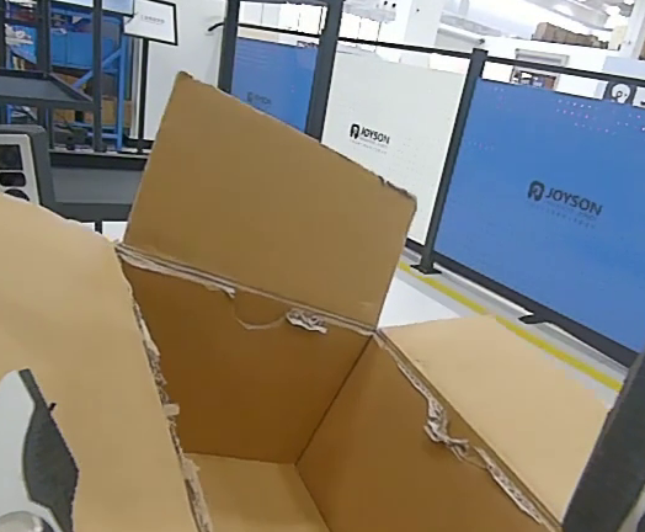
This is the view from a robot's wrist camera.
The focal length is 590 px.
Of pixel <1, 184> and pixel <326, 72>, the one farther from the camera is pixel <326, 72>.
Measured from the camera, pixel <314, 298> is 501 mm away.
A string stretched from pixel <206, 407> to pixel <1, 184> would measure 224 mm.
